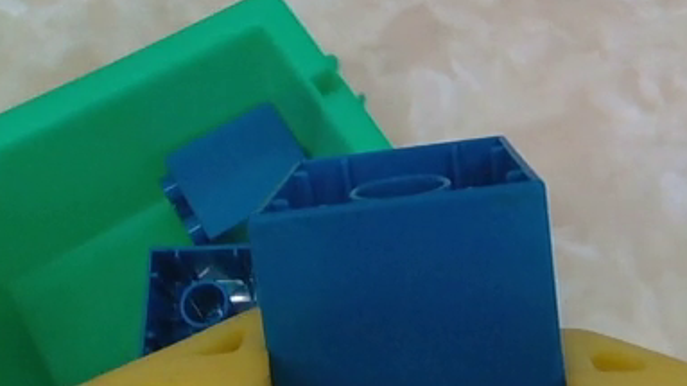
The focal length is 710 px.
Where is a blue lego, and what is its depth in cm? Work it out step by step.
Pixel: (409, 327)
Endpoints: (270, 356), (559, 324)
Size in pixels = √((559 - 270)² + (356 - 324)²) = 291 px
Actual size ≈ 3.0 cm
Distance from the camera = focal length × actual size / size in pixels = 710 × 3.0 / 291 = 7.3 cm
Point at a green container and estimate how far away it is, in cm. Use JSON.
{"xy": [33, 203], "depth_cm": 19.5}
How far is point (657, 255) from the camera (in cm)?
26.2
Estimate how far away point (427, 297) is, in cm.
7.3
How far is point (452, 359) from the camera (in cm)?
7.3
